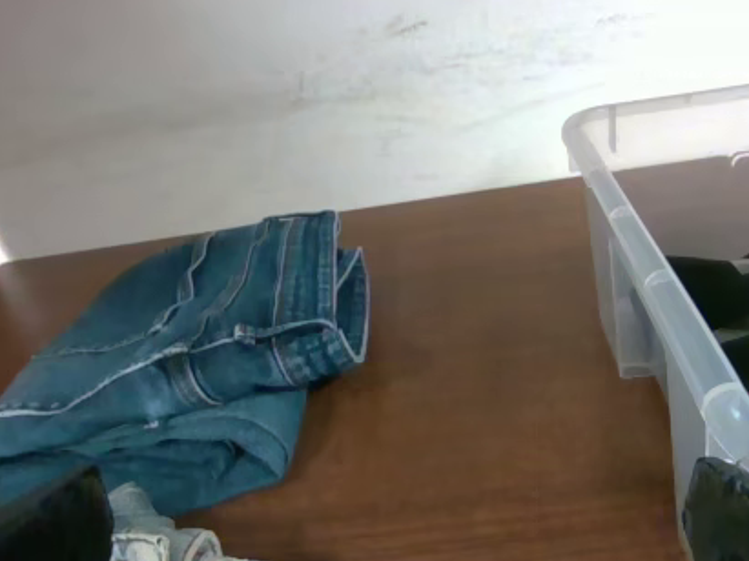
The container located at (718,170) lies ahead of the gripper tips, along the gripper axis, by 27.3cm.
For alignment with the container located at (718,170), the direction of travel is right.
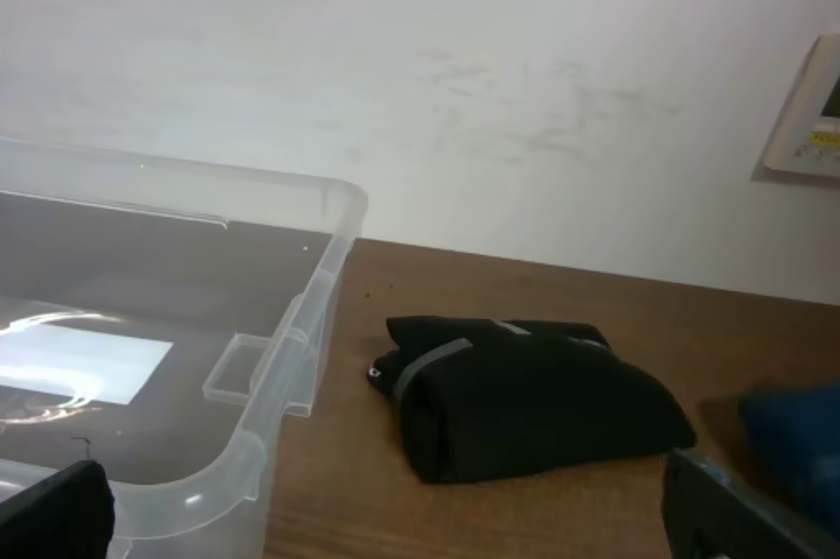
The container located at (91,288) lies ahead of the gripper tips, along the gripper axis, by 31.6cm.
For alignment with the container located at (91,288), the direction of travel is left.
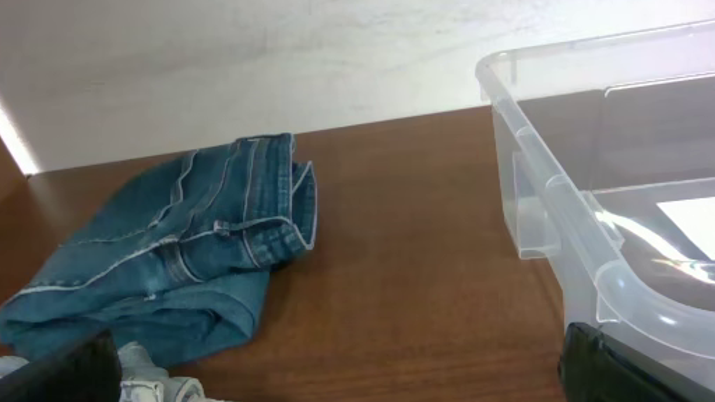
The container located at (641,116) lies ahead of the gripper tips, along the gripper axis, by 27.2cm.
For alignment with the container located at (641,116), the direction of travel is right.
